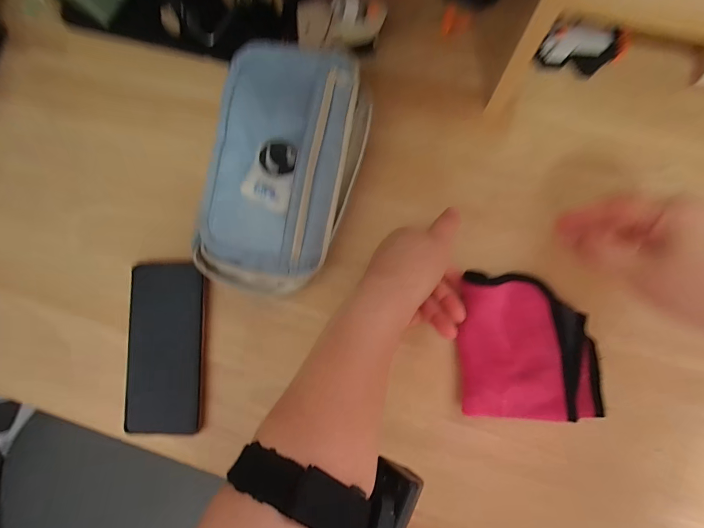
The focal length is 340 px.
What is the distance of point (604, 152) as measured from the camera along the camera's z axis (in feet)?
1.050

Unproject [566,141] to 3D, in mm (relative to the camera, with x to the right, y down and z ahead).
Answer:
(207, -119, 325)

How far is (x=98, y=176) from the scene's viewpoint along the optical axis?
0.376 meters

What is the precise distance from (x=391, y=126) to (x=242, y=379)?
284mm

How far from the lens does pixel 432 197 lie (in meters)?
0.320

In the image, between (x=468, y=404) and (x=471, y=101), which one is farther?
(x=471, y=101)

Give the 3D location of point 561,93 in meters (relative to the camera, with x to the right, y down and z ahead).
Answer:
(0.203, -0.165, 0.326)

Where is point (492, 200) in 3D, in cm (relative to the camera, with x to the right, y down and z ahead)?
(13.6, -6.2, 32.6)

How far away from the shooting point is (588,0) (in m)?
0.211

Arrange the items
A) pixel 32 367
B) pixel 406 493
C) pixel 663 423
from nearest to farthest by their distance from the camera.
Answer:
pixel 406 493 → pixel 663 423 → pixel 32 367

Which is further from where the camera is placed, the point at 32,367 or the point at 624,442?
the point at 32,367

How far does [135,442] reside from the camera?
12.28 inches

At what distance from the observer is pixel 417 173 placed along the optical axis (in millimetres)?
321

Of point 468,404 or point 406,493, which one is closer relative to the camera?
point 406,493

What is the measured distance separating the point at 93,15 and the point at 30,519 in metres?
0.743

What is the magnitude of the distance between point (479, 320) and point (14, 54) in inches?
22.50

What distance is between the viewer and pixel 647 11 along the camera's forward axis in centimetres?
21.1

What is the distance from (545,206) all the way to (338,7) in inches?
10.56

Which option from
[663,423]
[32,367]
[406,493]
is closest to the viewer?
[406,493]

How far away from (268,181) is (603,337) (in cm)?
31.0

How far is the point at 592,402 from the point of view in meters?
0.282

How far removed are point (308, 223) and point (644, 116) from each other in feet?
1.084

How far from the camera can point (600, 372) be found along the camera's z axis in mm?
287
